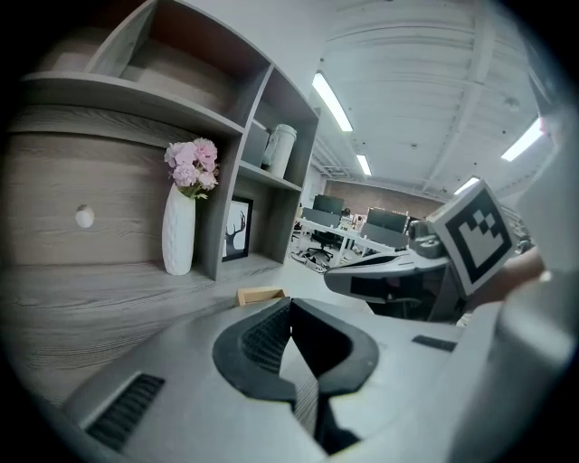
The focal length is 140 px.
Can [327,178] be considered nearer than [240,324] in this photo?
No

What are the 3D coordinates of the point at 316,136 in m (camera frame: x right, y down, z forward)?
(0.099, -0.332, 0.418)

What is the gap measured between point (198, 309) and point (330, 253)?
3.305m

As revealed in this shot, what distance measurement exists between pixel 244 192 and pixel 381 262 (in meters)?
0.418

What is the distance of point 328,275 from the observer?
140 millimetres

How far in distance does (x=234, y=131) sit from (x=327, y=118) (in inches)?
118.50

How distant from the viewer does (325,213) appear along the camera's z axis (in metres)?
2.497

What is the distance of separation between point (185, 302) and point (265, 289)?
0.153m

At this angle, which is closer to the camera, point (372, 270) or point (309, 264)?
point (372, 270)

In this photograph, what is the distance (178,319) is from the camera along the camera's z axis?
0.523 feet

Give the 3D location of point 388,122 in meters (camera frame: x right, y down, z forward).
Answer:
(1.785, -1.928, 1.716)

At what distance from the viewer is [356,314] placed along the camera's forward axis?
2.82 inches

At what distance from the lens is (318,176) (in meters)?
4.911

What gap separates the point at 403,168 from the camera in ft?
9.510

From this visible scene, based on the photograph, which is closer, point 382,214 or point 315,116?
point 315,116

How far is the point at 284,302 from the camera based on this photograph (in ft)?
0.317

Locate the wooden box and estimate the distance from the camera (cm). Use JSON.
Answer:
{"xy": [261, 296], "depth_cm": 24.8}

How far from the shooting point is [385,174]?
363.8 centimetres
